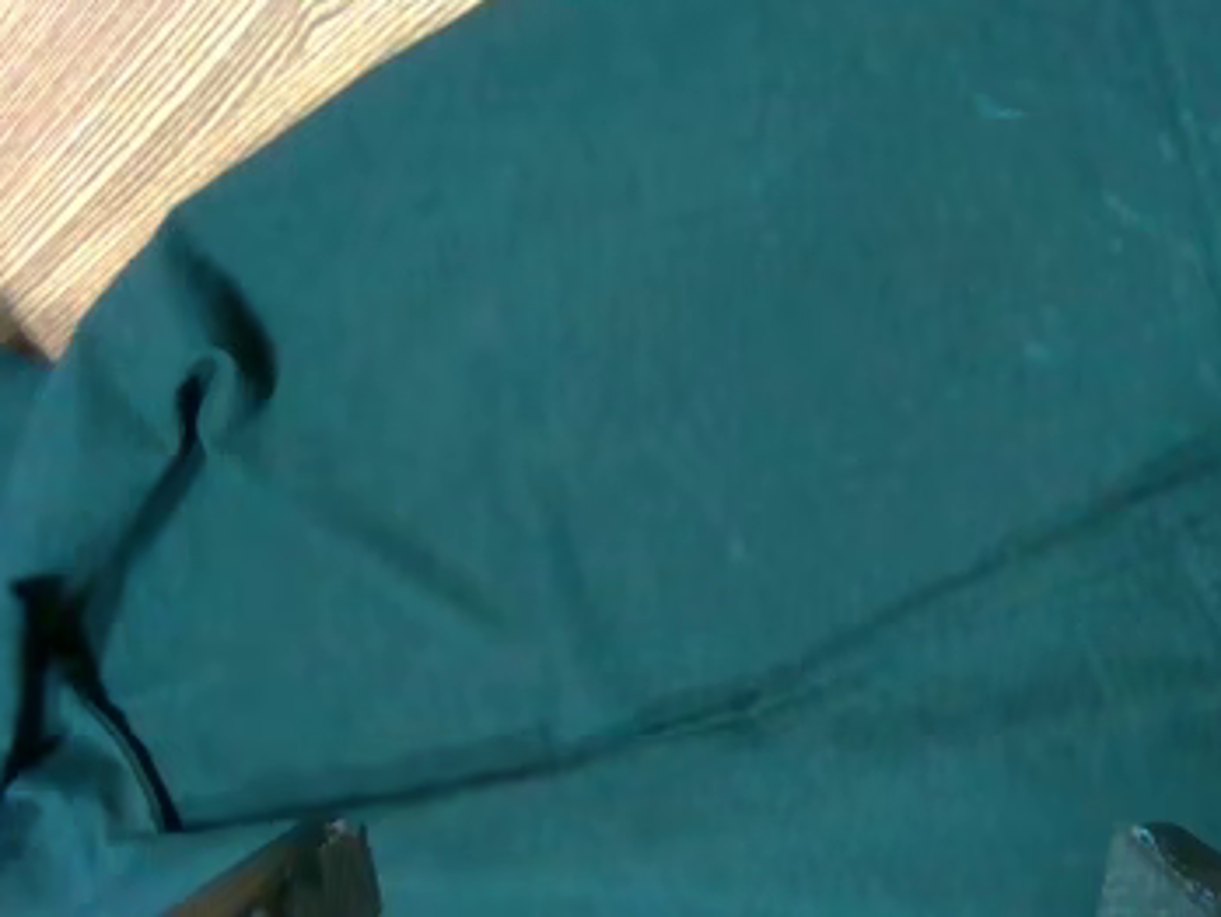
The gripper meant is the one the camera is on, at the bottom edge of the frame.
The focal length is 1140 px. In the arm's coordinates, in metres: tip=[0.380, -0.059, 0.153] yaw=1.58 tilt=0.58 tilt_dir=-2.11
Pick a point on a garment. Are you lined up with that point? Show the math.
Garment: at (669, 491)
Spot straight below the gripper: (1119, 540)
Gap right in the picture ≈ -0.111 m
Gap up in the picture ≈ 0.001 m
Picture right, in the arm's axes = (cos(yaw), sin(yaw)) = (cos(1.58), sin(1.58)) = (-0.009, 1.000)
Picture up, in the arm's axes = (-sin(yaw), cos(yaw)) = (-1.000, -0.009)
Move = gap right * picture right + gap up * picture up = -0.111 * (-0.009, 1.000) + 0.001 * (-1.000, -0.009) = (0.000, -0.111) m
Goal = tip + move = (0.380, -0.059) + (0.000, -0.111) = (0.380, -0.170) m
Length of the move = sqrt(0.000^2 + (-0.111)^2) = 0.111 m
Lined up (within 0.02 m)? 0.111 >= 0.02, so no
